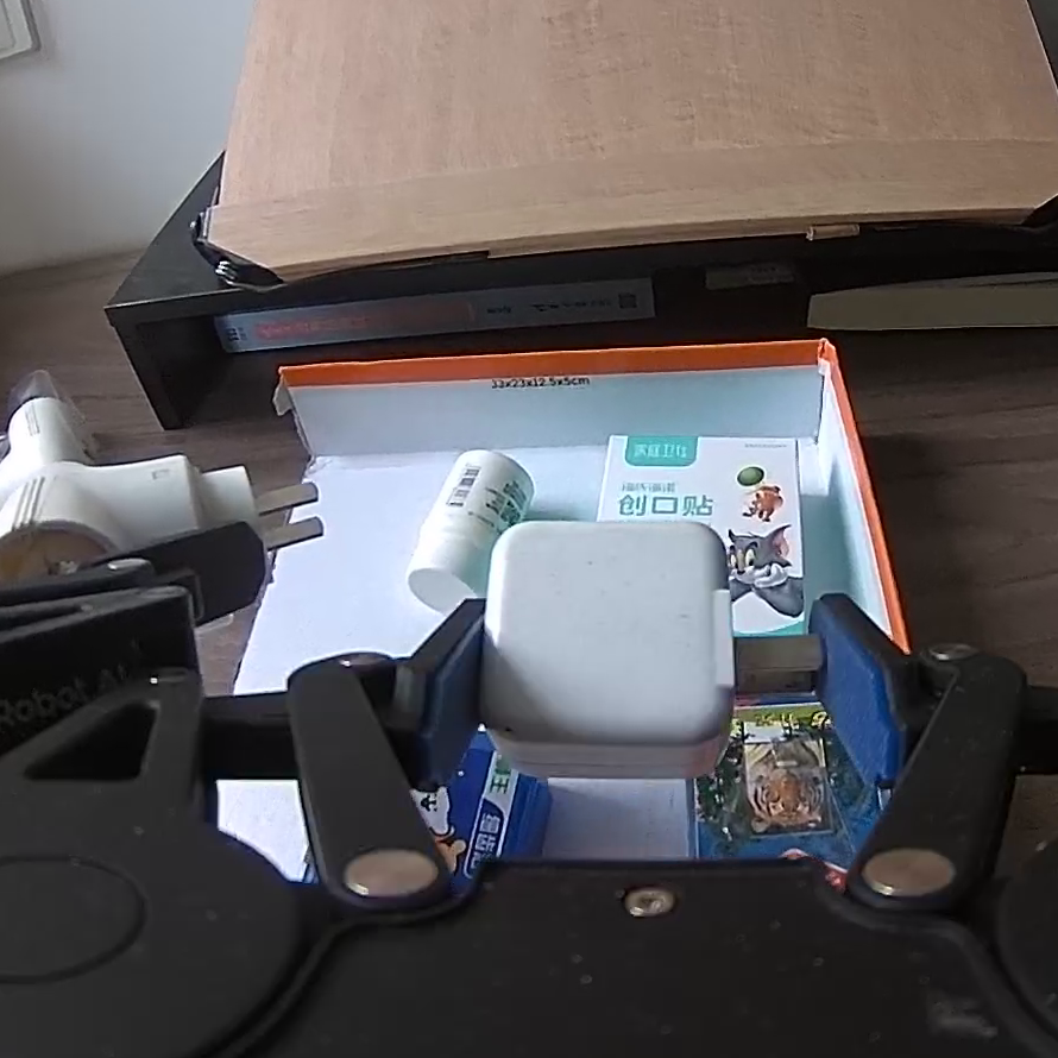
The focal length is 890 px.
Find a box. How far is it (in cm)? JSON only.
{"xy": [852, 478], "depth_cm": 29.1}
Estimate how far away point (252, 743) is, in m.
0.083
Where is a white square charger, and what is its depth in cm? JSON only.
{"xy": [603, 630], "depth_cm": 12.4}
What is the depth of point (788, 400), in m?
0.351
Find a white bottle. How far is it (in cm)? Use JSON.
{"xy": [471, 522], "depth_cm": 29.8}
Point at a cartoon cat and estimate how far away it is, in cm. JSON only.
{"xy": [766, 575], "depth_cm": 27.3}
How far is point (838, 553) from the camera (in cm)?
30.4
